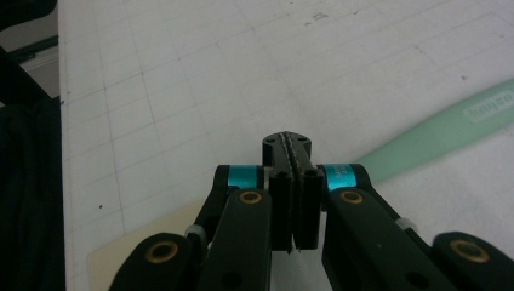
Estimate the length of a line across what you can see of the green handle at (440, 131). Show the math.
True size ≈ 1.8 cm
Opposite edges: (433, 115), (450, 152)
Size in the image = √((450 - 433)² + (152 - 115)²) = 41 px
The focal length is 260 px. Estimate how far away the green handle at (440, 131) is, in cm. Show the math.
Distance from the camera = focal length · true size / size in the image = 260 · 1.8 / 41 = 11.4 cm
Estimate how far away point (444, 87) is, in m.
0.12
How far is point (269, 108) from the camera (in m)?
0.13
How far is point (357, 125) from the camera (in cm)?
12.2
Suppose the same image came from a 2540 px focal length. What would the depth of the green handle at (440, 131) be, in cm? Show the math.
Distance from the camera = focal length · true size / size in the image = 2540 · 1.8 / 41 = 111.5 cm
